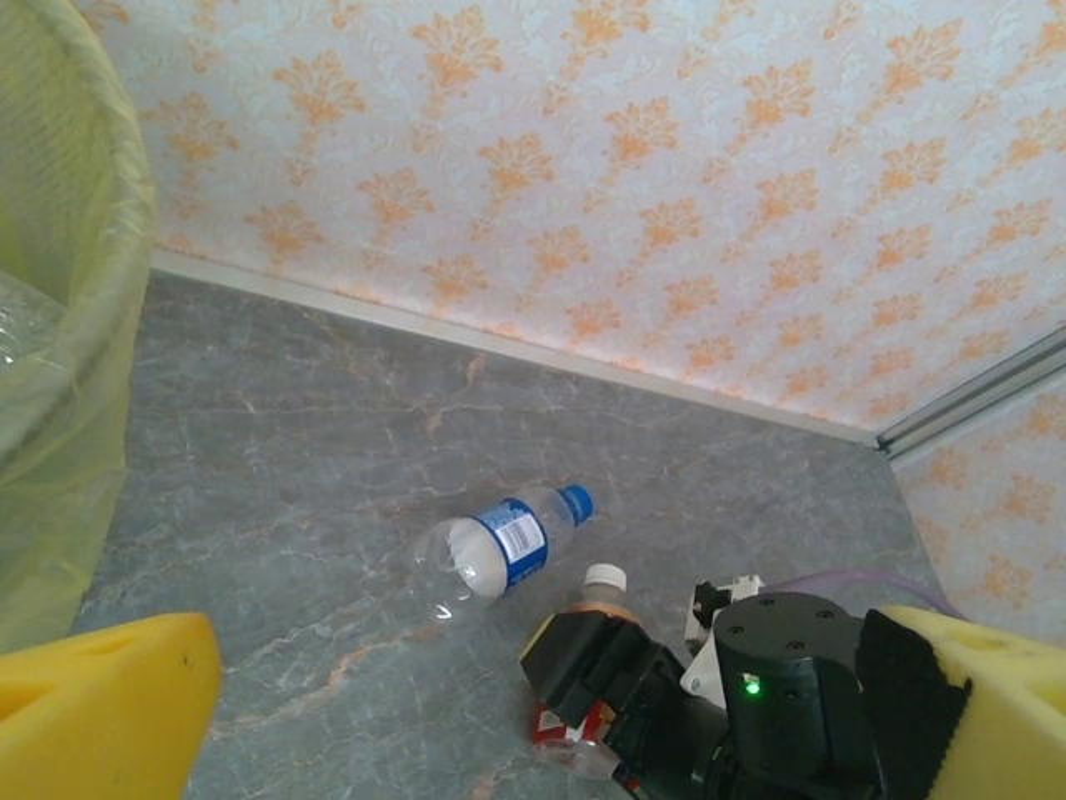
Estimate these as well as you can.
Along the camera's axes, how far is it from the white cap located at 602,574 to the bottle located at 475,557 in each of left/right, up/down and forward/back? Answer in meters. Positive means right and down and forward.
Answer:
-0.088, -0.028, -0.068
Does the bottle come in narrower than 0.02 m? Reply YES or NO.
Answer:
NO
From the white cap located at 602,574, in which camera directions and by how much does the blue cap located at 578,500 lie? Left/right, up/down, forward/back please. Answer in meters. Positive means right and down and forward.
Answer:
-0.015, -0.050, 0.022
